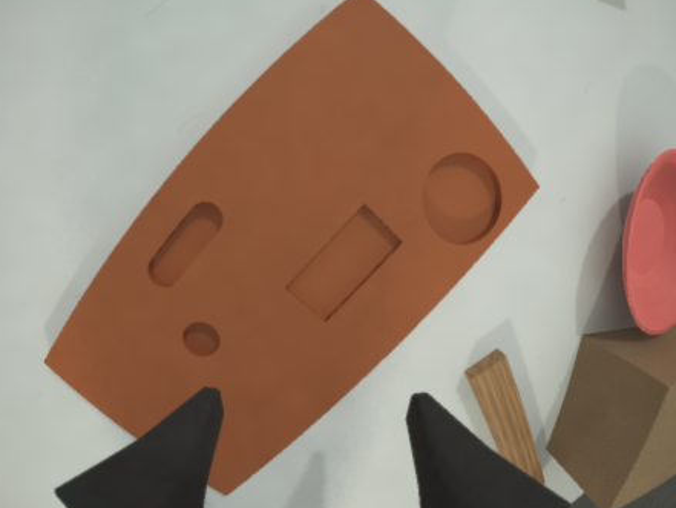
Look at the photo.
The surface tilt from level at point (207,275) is 0 deg.
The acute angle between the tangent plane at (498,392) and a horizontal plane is 0 deg.
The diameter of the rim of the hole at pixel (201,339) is 1.5cm.
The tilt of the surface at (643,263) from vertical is 89 deg.
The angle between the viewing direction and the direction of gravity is 14 deg.
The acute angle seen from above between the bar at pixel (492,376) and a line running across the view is 59 deg.
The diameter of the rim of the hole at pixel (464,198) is 3.7cm.
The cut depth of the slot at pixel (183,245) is 0.6cm.
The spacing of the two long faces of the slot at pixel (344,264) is 2.1cm.
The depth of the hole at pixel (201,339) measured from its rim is 0.6cm.
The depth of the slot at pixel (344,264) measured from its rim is 0.4cm.
